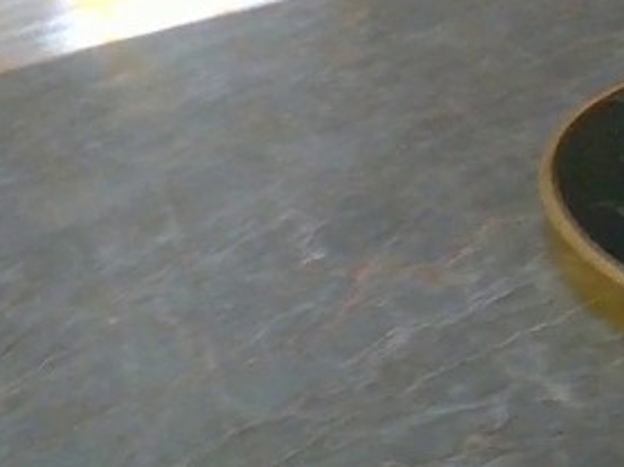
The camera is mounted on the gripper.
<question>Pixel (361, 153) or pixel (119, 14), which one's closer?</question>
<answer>Pixel (361, 153)</answer>
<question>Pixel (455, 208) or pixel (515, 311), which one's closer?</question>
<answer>Pixel (515, 311)</answer>
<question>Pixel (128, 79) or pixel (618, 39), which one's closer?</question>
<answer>Pixel (618, 39)</answer>
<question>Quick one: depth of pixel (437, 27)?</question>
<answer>About 44.5cm</answer>
